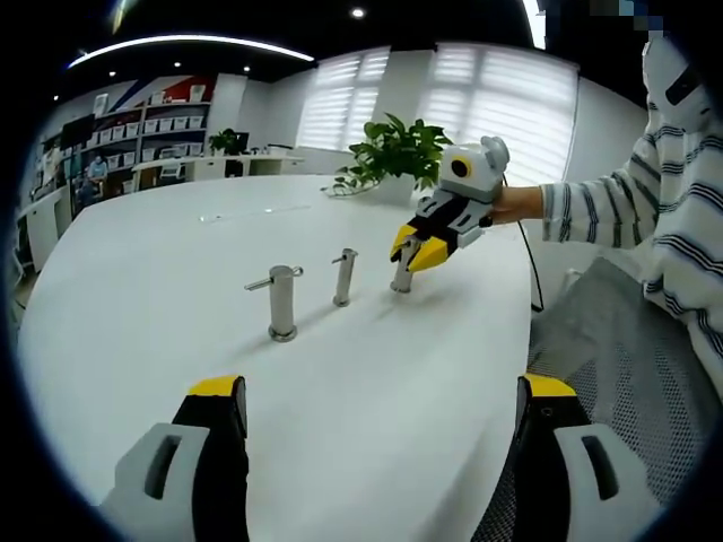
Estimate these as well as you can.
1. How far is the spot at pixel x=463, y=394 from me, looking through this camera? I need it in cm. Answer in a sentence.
Looking through the camera, the spot at pixel x=463, y=394 is about 18.4 centimetres away.
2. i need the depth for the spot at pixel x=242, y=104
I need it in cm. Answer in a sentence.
As far as I can tell, the spot at pixel x=242, y=104 is 331.7 centimetres from the camera.
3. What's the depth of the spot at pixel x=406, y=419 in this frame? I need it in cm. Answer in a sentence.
Seen from the camera, the spot at pixel x=406, y=419 lies at a depth of 15.5 centimetres.
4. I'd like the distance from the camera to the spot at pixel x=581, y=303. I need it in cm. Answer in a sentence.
From the lens, the spot at pixel x=581, y=303 is about 24.9 centimetres away.
